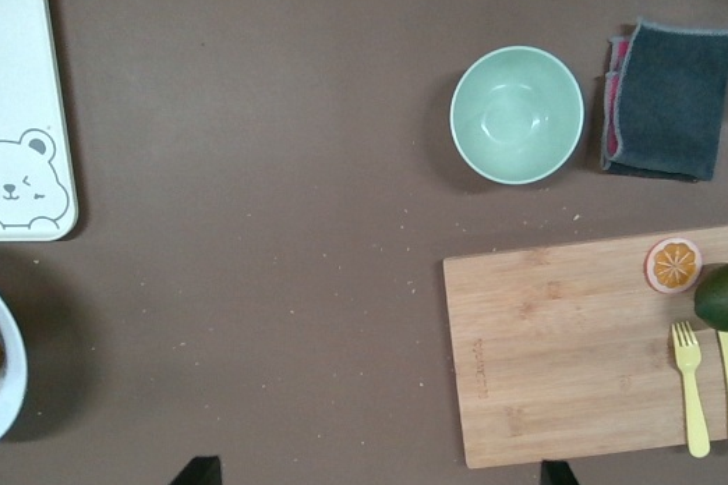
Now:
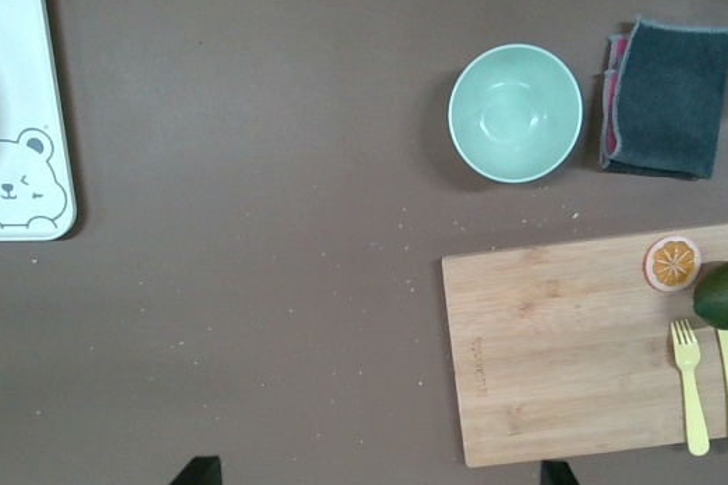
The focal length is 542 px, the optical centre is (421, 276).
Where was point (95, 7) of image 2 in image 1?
[98, 8]
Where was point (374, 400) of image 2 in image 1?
[375, 401]
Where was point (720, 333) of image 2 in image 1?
[720, 335]
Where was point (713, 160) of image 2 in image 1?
[714, 162]
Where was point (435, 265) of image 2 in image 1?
[437, 267]
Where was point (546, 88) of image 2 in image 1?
[547, 90]
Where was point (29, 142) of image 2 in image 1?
[32, 143]
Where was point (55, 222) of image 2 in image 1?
[56, 222]
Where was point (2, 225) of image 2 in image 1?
[3, 225]
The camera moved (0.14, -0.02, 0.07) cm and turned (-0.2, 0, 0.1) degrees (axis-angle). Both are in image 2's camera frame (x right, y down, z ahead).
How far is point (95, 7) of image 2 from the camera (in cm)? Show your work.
In image 1: (98, 8)
Lens distortion: small
Corrected for the turn = (98, 8) rotated by (0.2, 0, -0.1) degrees = (97, 6)
Disparity in x = 97 − 95 = 2 px, too small to triangulate
Depth by eye ≈ 51.9 cm
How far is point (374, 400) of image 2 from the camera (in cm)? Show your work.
In image 1: (375, 401)
Lens distortion: small
Corrected for the turn = (375, 401) rotated by (0.2, 0, -0.1) degrees = (375, 399)
Disparity in x = 375 − 374 = 1 px, too small to triangulate
Depth by eye ≈ 59.8 cm
